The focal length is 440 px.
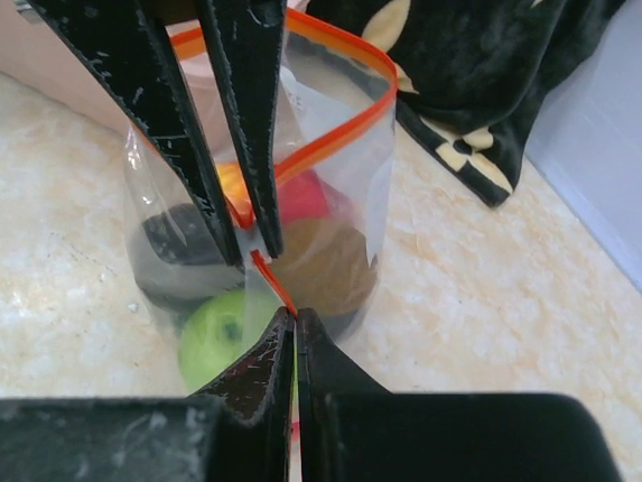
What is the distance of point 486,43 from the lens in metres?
0.486

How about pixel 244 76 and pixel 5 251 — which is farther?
pixel 5 251

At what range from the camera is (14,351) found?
313mm

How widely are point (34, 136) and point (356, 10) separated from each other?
355 millimetres

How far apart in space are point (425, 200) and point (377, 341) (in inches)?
7.50

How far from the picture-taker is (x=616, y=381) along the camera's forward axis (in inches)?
18.19

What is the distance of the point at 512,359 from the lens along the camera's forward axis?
0.438 metres

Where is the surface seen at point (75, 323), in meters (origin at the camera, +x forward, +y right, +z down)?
(0.335, -0.193, 0.065)

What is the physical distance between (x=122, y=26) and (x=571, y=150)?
63.7 cm

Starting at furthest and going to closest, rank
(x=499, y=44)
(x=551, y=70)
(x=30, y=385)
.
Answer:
(x=551, y=70) > (x=499, y=44) > (x=30, y=385)

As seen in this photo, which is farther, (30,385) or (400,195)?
(400,195)

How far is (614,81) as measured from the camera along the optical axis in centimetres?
53.6

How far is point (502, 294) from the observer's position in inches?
18.76

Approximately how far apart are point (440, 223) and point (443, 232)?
12 millimetres

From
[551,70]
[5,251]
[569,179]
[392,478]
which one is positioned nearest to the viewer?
[392,478]

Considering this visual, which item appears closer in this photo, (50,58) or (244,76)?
(244,76)

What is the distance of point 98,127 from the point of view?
43.3 centimetres

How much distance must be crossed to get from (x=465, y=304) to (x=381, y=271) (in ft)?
0.313

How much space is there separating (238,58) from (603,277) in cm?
57.7

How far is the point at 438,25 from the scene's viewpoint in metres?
0.475

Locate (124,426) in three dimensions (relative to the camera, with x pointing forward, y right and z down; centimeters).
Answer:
(3.2, -1.5, 1.4)

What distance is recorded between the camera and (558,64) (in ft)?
1.777

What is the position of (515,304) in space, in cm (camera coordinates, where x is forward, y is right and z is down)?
(47.5, 21.0, 6.8)
